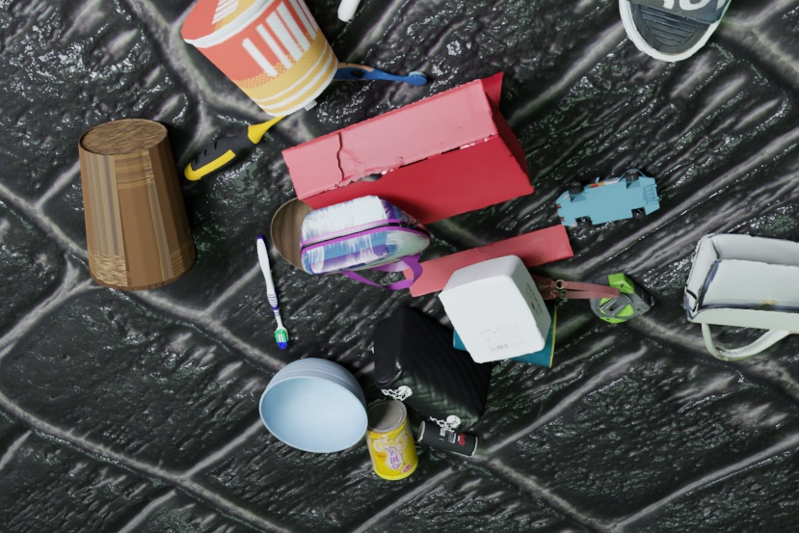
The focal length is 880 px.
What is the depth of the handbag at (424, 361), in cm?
114.2
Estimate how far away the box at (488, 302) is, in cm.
104.3
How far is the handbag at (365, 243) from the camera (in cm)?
94.2
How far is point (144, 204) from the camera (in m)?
0.977
